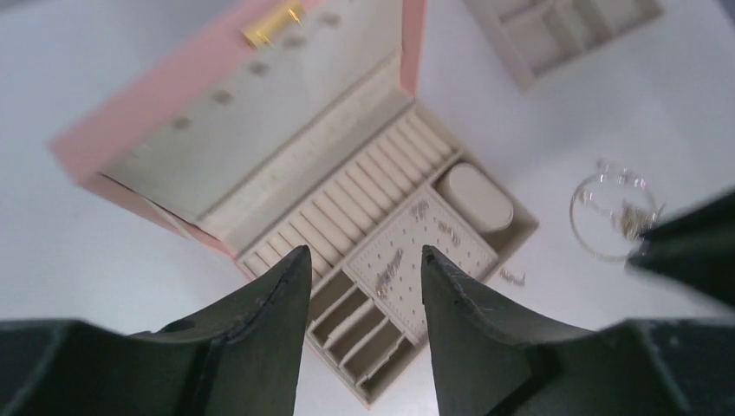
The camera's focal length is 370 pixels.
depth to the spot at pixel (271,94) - 23.3 cm
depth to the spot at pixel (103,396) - 3.8 cm
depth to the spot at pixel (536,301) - 41.7 cm
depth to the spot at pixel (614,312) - 42.4 cm
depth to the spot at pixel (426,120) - 36.1 cm
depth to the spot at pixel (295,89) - 24.6 cm
